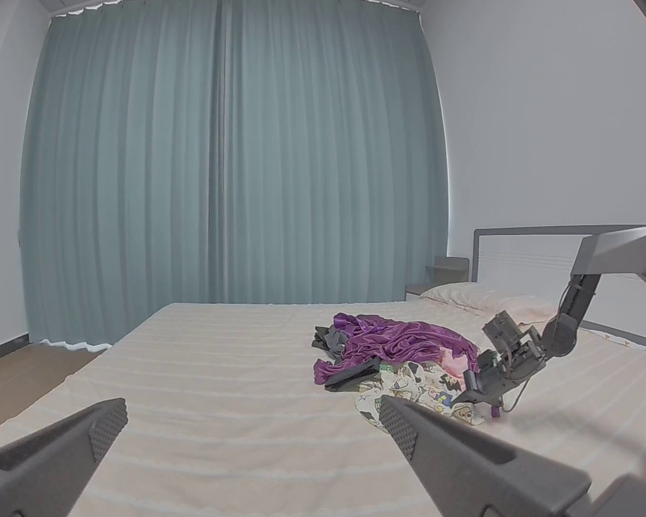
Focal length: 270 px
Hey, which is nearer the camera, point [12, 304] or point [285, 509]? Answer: Point [285, 509].
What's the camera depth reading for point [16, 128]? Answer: 104.6 cm.
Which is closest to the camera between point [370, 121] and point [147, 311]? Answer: Point [147, 311].
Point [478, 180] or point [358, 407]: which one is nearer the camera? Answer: Point [358, 407].
